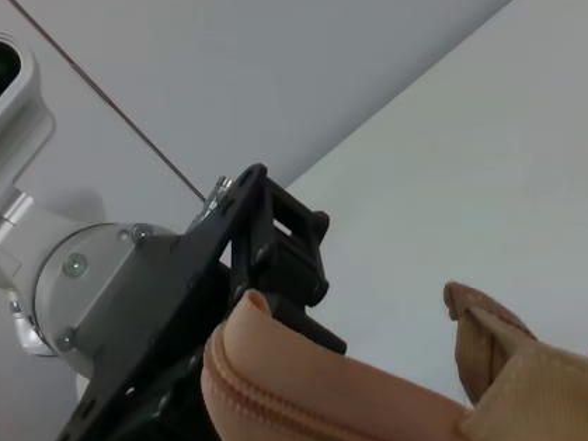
Tell me how far into the scene the spot at pixel (228, 77) sits, measured from the camera. Reply in plain English.
The z-distance from the camera to the spot at pixel (228, 77) is 0.775 metres.
Which one is less deep in the scene, the spot at pixel (24, 267) or the spot at pixel (201, 294)? Reply in plain English.
For the spot at pixel (24, 267) versus the spot at pixel (201, 294), closer to the camera is the spot at pixel (201, 294).
How far does the camera sit from the spot at pixel (533, 124)? Reply in plain English.
The distance between the lens and the spot at pixel (533, 124) is 0.647 metres.
How far does the camera sit from the spot at pixel (496, 24)? Reply in plain English.
The camera is separated from the spot at pixel (496, 24) by 0.785 metres.
